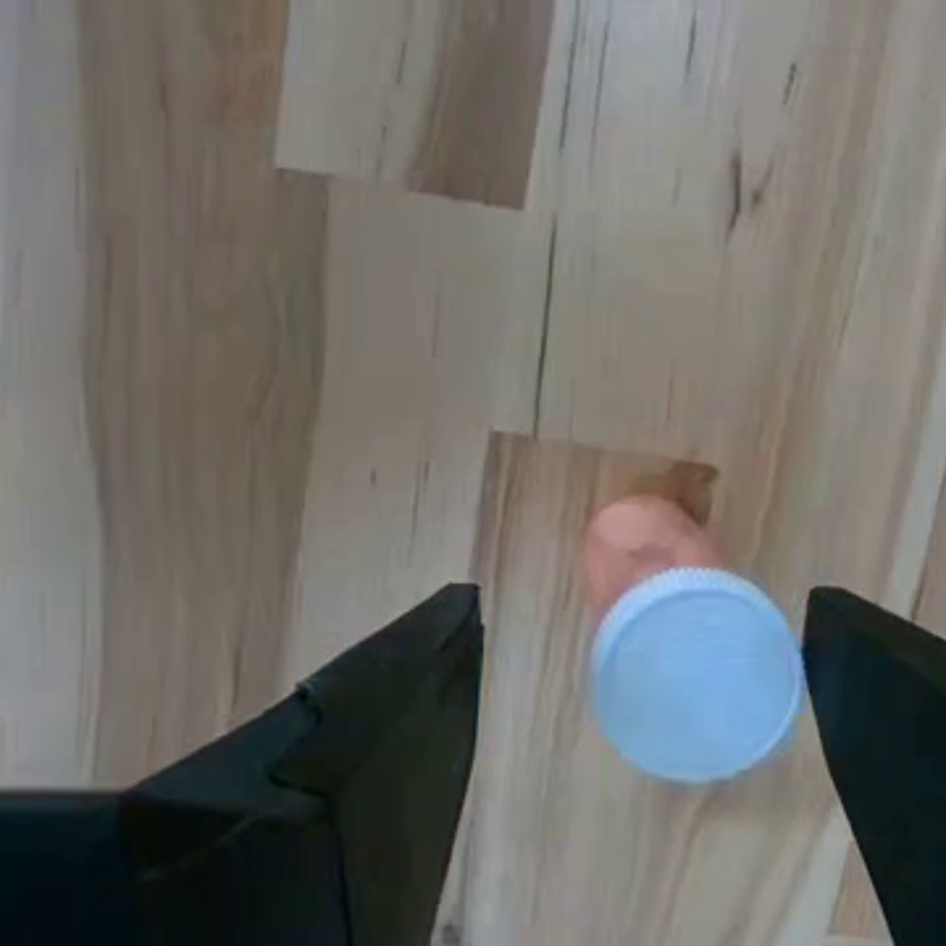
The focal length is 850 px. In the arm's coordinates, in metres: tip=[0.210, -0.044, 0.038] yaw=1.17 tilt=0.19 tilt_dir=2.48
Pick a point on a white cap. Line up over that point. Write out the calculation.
White cap: at (697, 674)
Spot straight below the gripper: (645, 586)
Offset right in the picture ~ 0.008 m
Offset up in the picture ~ -0.013 m
Picture right, in the arm's axes = (cos(yaw), sin(yaw)) = (cos(1.17), sin(1.17)) = (0.390, 0.921)
Picture up, in the arm's axes = (-sin(yaw), cos(yaw)) = (-0.921, 0.390)
Move = offset right * picture right + offset up * picture up = 0.008 * (0.390, 0.921) + (-0.013) * (-0.921, 0.390) = (0.015, 0.002) m
Goal = tip + move = (0.210, -0.044) + (0.015, 0.002) = (0.225, -0.042) m
Length of the move = sqrt(0.015**2 + 0.002**2) = 0.015 m
Lined up already (within 0.02 m)? 0.015 < 0.02, so yes
